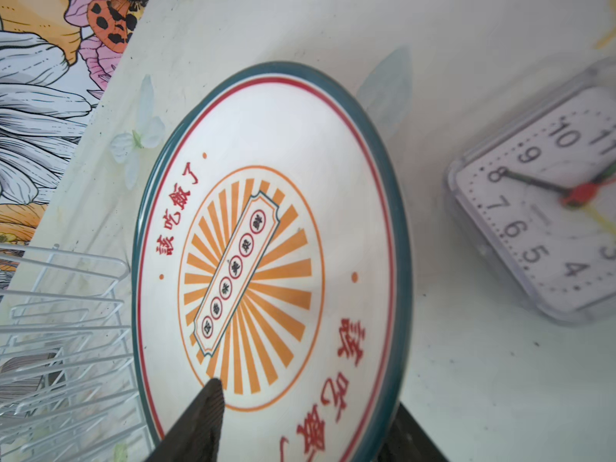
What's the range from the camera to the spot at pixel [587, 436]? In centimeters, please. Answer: 9.6 cm
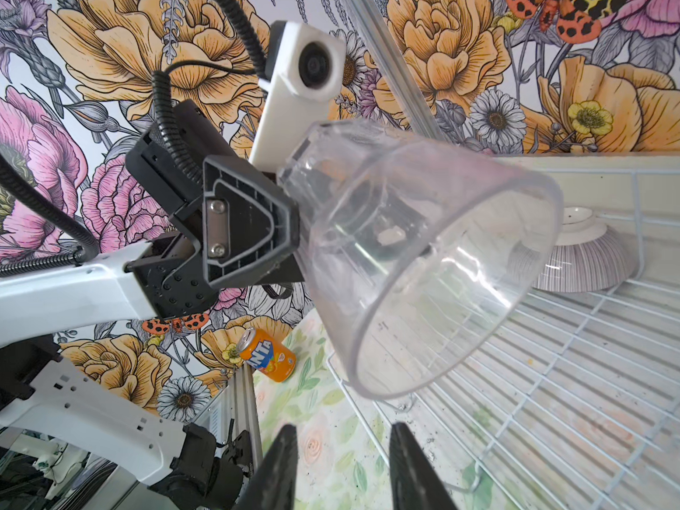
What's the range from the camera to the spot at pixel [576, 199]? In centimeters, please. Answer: 42.3 cm
